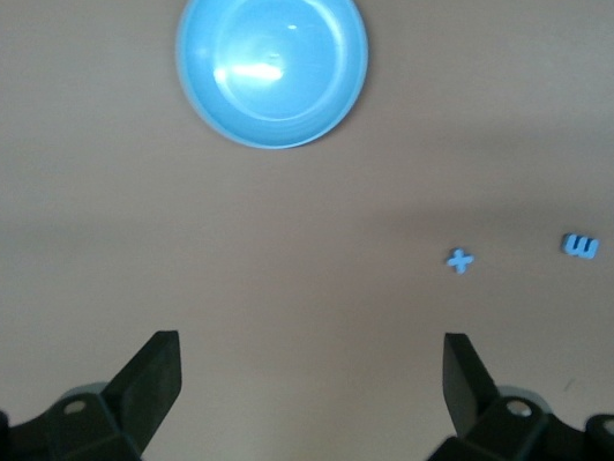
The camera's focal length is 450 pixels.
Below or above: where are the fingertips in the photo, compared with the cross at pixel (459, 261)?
below
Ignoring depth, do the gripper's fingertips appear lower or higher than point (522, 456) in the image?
higher
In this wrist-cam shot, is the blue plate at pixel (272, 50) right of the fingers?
nope
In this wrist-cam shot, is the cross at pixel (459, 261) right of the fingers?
yep
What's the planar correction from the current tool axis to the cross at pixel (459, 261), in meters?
0.153 m right / 0.057 m down
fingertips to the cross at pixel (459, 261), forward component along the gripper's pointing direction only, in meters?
0.366 m
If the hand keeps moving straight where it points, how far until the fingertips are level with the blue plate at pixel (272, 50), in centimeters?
34.4 cm
